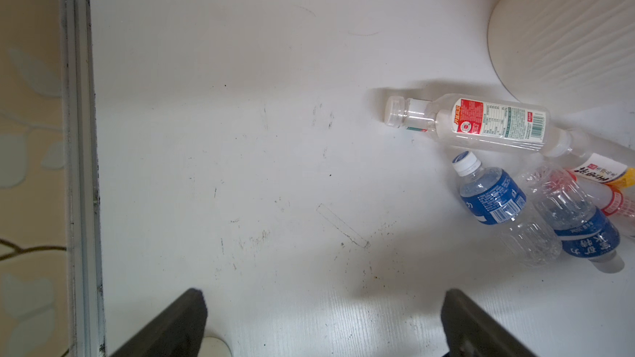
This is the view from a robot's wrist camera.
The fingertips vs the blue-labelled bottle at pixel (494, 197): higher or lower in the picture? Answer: lower
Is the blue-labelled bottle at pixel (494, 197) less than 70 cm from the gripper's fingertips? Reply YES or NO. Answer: YES
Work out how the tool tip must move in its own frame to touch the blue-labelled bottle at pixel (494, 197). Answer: 21.8 cm to the right, 8.5 cm down, 19.4 cm forward
